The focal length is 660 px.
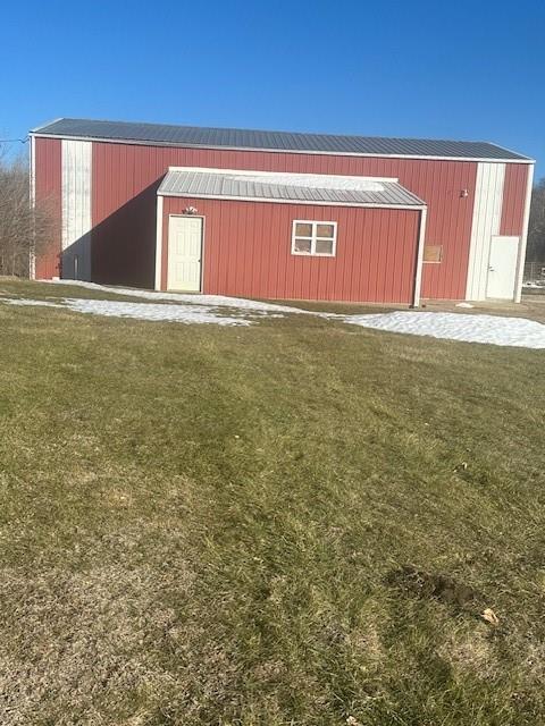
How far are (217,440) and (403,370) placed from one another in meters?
3.92

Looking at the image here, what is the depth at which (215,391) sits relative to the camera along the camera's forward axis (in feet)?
19.3

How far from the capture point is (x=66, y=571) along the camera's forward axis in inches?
111

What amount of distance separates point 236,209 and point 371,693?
57.2 feet

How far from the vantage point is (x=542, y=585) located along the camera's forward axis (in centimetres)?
303

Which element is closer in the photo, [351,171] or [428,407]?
[428,407]

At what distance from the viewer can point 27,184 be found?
71.6 feet

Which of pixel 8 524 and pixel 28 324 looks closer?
pixel 8 524

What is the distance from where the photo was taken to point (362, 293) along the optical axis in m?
19.2

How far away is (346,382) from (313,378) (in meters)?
0.35

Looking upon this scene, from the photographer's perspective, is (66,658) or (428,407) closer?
(66,658)

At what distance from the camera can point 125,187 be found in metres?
21.9

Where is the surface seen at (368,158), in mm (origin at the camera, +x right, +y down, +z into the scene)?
(3313, -7076, 22625)

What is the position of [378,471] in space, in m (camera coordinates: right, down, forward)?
(0.71, 0.72, 4.37)

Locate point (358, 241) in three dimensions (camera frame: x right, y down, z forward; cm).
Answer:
(248, -353, 1894)

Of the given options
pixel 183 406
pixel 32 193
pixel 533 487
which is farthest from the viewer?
pixel 32 193

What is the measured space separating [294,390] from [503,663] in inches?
158

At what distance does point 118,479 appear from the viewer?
3805 mm

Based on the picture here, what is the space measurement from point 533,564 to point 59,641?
7.36 feet

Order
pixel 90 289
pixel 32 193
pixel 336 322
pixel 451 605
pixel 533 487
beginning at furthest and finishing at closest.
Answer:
pixel 32 193 → pixel 90 289 → pixel 336 322 → pixel 533 487 → pixel 451 605

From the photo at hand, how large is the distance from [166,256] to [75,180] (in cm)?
567

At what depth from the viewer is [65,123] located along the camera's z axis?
24.3 m

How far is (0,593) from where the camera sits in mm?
2627
